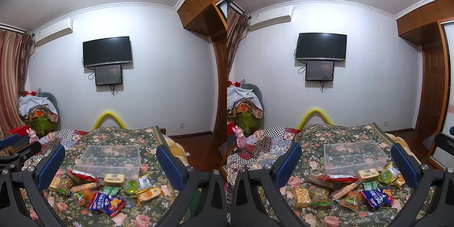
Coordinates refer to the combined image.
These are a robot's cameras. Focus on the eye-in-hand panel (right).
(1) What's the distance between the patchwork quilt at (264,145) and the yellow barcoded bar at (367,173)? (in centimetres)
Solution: 93.6
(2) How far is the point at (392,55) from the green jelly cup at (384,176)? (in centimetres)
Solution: 197.9
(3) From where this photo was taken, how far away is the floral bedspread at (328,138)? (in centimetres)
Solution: 65.3
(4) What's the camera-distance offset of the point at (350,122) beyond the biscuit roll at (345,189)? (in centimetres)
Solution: 151.8
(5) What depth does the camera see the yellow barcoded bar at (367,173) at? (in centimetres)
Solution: 34.6
